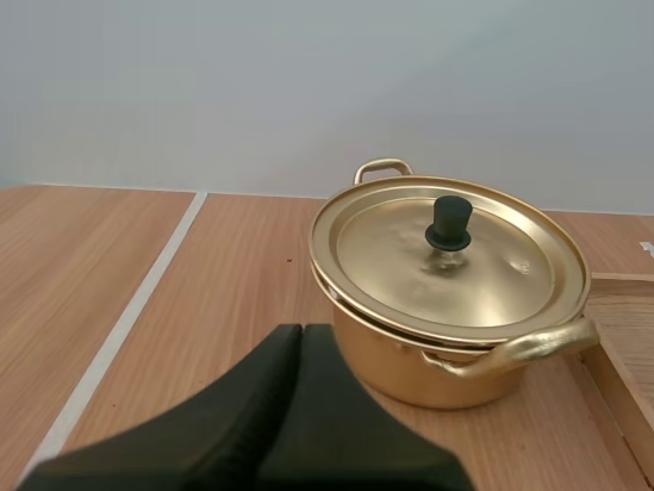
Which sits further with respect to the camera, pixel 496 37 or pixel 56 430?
pixel 496 37

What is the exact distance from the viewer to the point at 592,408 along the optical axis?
10.77 inches

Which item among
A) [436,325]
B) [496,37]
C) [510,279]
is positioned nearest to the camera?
[436,325]

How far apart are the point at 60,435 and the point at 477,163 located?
0.408 meters

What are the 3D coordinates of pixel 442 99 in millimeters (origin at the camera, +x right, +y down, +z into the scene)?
(110, -139, 432)

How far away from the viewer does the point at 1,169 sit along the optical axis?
1.644ft

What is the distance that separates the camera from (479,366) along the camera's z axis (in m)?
0.215

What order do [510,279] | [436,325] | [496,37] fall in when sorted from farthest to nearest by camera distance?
[496,37], [510,279], [436,325]

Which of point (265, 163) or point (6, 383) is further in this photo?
point (265, 163)

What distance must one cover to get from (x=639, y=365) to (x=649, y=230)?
0.232 meters

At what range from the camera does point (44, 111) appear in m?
0.462

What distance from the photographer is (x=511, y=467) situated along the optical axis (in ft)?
0.793

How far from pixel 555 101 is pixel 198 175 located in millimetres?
365

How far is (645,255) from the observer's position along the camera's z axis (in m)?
0.418

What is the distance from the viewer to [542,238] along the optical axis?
300 mm

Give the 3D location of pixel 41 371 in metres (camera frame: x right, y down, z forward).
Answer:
(-0.175, 0.077, 0.294)

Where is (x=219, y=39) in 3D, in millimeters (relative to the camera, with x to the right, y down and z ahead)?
(-95, -184, 414)

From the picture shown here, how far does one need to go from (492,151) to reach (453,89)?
0.257ft

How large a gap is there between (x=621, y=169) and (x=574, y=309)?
1.008ft

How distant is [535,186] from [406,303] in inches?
12.12

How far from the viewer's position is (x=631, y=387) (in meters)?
0.255

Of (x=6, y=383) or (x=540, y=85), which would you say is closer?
(x=6, y=383)

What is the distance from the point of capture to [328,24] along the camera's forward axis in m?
0.401
